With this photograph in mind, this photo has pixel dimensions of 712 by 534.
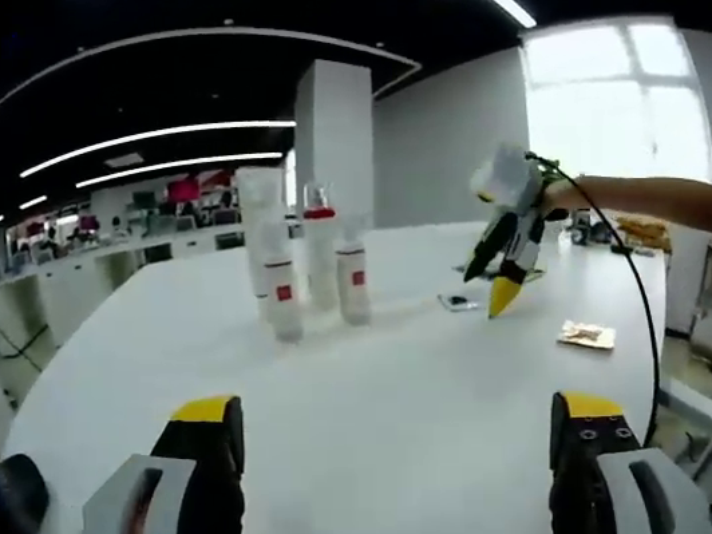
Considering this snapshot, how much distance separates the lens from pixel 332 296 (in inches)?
15.22

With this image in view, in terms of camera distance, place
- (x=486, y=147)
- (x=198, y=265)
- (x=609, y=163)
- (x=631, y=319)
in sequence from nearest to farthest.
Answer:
1. (x=631, y=319)
2. (x=198, y=265)
3. (x=609, y=163)
4. (x=486, y=147)

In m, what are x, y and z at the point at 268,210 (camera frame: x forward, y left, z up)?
(0.329, 0.107, 0.067)

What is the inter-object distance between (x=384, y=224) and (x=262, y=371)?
4.013m

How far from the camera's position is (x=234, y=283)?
1.741 feet

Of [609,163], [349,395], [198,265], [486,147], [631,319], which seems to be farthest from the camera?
[486,147]

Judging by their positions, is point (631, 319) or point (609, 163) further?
point (609, 163)

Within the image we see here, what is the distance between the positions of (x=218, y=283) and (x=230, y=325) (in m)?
0.247

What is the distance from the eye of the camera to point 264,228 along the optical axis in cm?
32.8

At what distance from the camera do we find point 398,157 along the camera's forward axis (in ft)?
11.948

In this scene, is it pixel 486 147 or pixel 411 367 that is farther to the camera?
pixel 486 147

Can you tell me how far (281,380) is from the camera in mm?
218

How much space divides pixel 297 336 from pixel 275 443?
15.3 centimetres

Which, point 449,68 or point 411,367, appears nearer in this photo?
point 411,367

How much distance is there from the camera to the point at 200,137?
14.208ft

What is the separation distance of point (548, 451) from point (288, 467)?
15.0cm

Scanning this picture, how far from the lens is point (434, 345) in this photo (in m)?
0.258

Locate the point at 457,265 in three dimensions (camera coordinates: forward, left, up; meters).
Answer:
(0.555, -0.206, 0.003)

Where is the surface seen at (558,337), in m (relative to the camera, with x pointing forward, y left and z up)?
(0.230, -0.205, -0.074)

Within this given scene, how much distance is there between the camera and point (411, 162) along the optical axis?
135.95 inches

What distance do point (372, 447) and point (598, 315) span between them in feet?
1.050

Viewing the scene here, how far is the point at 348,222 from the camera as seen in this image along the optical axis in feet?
1.015

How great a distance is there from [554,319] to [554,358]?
0.096 m
